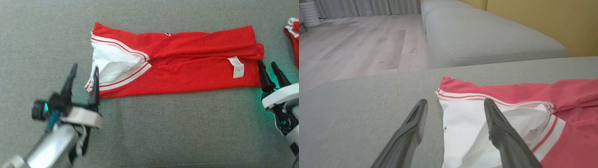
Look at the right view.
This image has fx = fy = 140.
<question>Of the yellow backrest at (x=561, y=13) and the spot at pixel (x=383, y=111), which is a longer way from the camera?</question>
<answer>The yellow backrest at (x=561, y=13)</answer>
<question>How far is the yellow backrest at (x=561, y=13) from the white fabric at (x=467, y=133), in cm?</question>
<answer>81.0 centimetres</answer>
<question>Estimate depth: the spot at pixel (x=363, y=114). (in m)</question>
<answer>0.222 metres</answer>
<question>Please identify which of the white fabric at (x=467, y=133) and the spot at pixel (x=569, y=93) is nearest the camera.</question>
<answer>The white fabric at (x=467, y=133)</answer>
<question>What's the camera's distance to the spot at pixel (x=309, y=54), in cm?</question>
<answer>143.9 centimetres</answer>
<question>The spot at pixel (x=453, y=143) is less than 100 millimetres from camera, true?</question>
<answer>Nope</answer>
